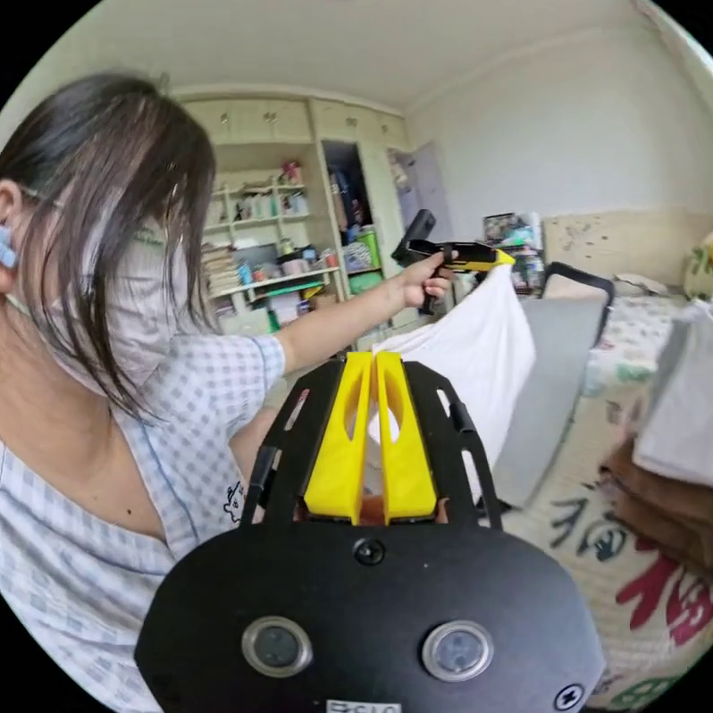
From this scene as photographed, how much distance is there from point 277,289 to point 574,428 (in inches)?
95.65

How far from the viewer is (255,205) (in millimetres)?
2320

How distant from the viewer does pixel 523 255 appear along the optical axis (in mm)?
1796

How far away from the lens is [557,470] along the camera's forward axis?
25.8cm

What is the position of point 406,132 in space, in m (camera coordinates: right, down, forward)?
(0.652, -3.059, 2.592)

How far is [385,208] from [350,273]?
89.6cm

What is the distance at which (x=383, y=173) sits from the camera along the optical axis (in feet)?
8.212

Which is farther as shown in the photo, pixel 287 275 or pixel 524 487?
pixel 287 275

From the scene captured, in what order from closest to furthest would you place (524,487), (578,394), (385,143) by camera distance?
(524,487)
(578,394)
(385,143)

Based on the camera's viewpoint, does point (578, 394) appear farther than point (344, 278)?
No

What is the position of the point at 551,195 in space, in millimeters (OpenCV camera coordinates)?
(1832, -1531, 1642)

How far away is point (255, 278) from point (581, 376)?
248.8 cm

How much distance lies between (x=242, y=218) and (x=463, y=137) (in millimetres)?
2664

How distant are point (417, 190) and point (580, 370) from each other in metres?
3.232

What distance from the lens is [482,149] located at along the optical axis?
78.18 inches

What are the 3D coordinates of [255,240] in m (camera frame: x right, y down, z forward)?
(-1.124, -1.258, 2.483)

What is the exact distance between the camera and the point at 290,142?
6.614 ft

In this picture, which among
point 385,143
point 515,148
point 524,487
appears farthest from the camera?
point 385,143

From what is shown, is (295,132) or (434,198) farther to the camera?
(434,198)

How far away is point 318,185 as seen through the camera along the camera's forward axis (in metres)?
2.305

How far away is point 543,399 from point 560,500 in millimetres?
239

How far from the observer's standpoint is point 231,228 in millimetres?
2257

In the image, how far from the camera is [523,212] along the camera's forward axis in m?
1.951
